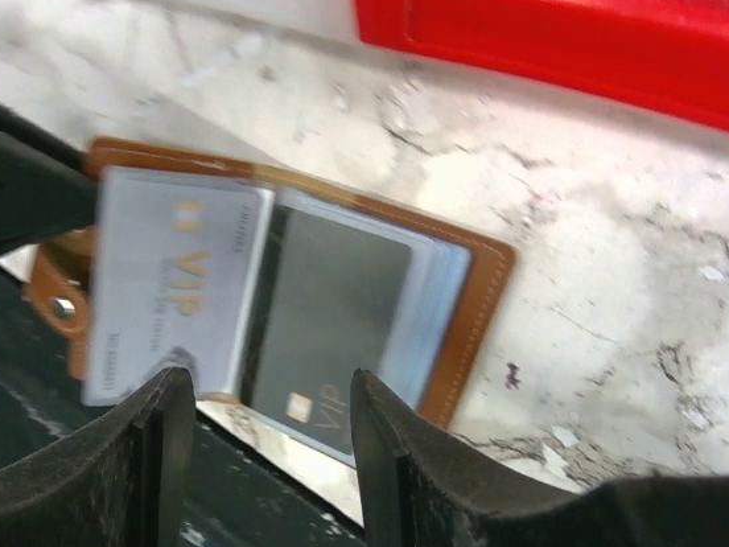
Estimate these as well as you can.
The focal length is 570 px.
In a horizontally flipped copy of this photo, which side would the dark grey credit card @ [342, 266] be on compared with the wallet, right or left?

left

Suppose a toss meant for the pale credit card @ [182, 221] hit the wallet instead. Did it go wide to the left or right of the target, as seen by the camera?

left

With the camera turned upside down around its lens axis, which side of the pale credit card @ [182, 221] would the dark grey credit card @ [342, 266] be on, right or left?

left

